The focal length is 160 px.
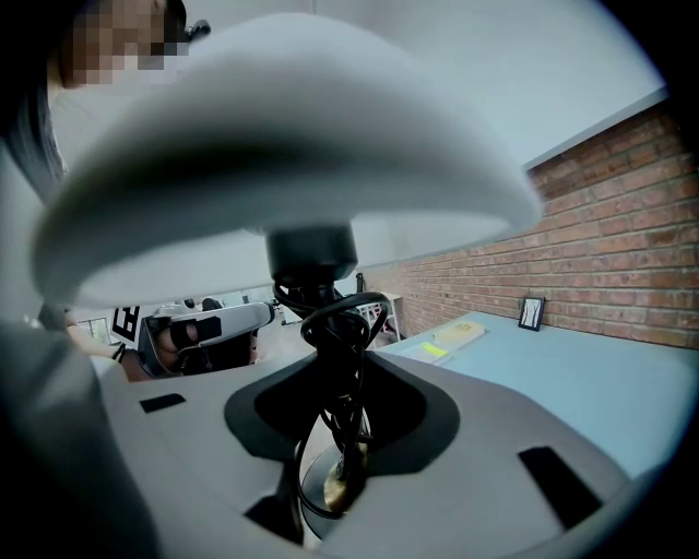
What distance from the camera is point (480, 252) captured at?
82.0cm

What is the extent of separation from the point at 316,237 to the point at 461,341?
2.758ft

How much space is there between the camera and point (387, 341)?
260.8 centimetres

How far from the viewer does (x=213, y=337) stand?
11.8cm

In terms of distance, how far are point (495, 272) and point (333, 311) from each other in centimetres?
104.7

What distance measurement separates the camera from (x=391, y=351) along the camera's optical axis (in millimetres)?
772

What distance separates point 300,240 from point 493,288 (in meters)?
1.102

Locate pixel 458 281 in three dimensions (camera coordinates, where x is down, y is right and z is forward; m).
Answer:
(0.045, 0.785, 1.061)

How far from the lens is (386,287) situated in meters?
2.722

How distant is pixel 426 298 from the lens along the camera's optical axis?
5.029 feet

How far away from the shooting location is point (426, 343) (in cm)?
74.3

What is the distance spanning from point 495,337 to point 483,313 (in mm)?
317

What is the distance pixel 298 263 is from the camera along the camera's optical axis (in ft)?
0.264

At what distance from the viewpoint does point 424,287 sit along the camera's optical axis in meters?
1.535

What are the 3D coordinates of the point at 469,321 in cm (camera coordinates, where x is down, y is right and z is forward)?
(25.1, 64.4, 75.4)

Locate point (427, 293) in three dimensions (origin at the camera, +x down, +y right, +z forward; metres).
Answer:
(0.177, 0.759, 1.500)
